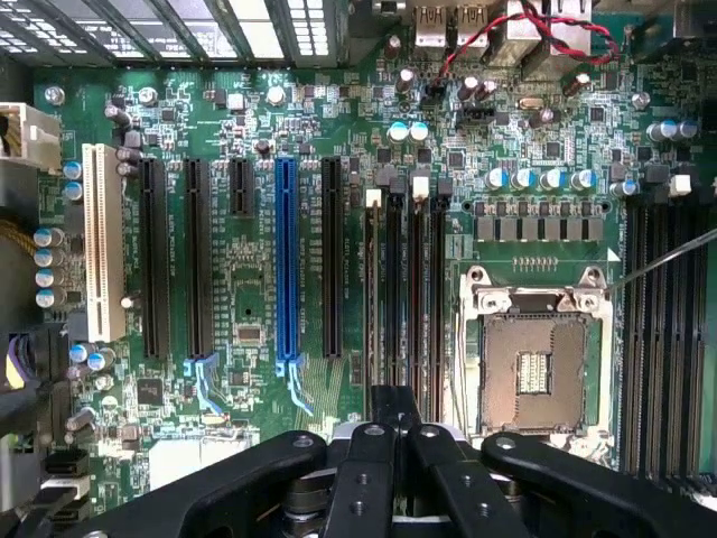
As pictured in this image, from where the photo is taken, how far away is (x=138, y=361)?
207 mm

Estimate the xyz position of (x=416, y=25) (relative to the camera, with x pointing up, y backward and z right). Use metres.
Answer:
(0.106, -0.186, 0.025)

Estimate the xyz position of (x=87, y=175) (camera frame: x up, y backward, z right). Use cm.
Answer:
(4.2, -18.7, -11.5)

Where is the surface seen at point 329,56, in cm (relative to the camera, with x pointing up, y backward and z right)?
(9.4, -19.0, -1.2)

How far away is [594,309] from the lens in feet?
0.674

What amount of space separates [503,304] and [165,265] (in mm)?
158

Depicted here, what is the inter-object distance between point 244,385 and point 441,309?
0.099m

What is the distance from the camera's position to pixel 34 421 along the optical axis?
0.156 metres

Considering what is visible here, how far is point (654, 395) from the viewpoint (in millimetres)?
210

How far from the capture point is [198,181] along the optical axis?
19.3 cm

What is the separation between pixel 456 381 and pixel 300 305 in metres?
0.082

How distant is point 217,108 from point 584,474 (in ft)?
0.645

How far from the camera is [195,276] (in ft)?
0.646

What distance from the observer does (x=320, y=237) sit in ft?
0.675

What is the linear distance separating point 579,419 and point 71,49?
0.928 feet

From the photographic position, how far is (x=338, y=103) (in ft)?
0.666

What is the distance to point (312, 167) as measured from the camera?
0.204 meters

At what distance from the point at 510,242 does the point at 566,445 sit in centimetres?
10.2
